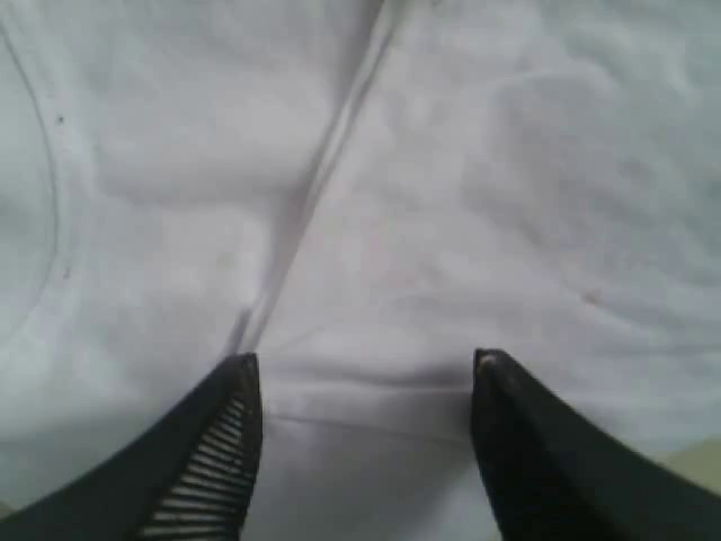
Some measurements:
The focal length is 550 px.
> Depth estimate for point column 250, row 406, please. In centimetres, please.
11.0 centimetres.
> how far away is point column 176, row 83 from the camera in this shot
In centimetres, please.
15.2 centimetres.
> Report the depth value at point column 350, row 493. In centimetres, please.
16.1 centimetres.
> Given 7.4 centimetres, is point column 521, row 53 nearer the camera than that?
No.
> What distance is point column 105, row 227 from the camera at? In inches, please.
6.1 inches.
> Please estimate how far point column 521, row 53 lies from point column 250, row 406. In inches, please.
4.2 inches.
